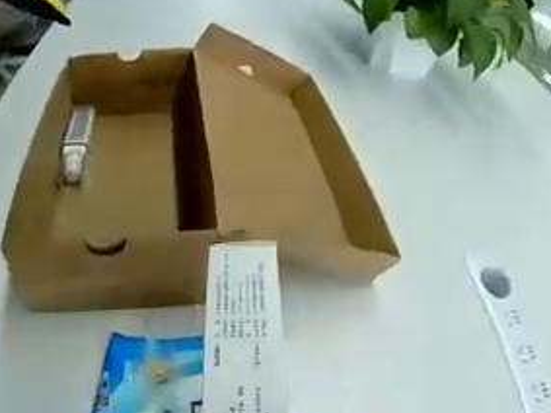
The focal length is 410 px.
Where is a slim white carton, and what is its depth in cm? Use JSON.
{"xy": [246, 375], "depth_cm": 13.1}
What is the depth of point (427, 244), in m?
0.40
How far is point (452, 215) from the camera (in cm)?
43.5
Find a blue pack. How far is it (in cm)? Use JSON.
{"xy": [145, 386], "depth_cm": 24.9}
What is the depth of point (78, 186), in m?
0.40
